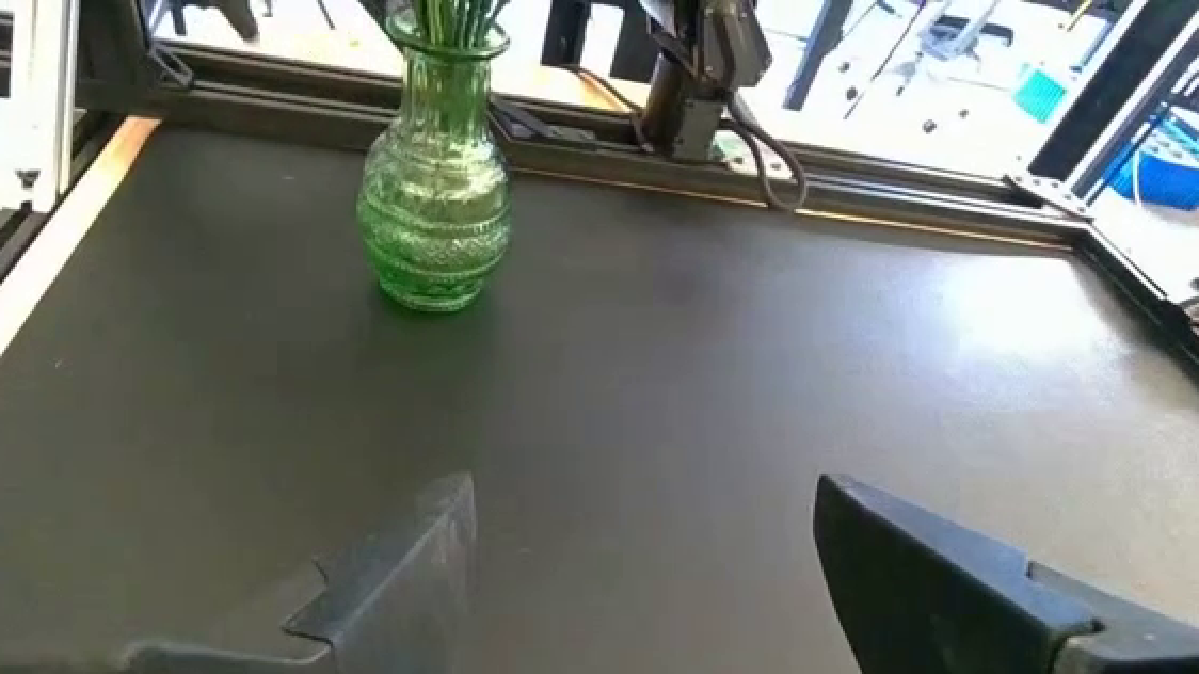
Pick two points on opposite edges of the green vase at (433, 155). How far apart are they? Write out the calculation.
True size: about 12.1 cm
Edge pixels: (433, 47), (433, 310)
Apparent size = 310 - 47 = 263 px
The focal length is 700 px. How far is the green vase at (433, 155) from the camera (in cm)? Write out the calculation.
Distance = focal length * true size / apparent size = 700 * 12.1 / 263 = 32.2 cm
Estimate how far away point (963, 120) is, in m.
3.157
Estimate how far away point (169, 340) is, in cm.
30.6
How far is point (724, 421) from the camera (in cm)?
34.8
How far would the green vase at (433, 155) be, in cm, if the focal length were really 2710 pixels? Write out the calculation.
Distance = focal length * true size / apparent size = 2710 * 12.1 / 263 = 124.7 cm
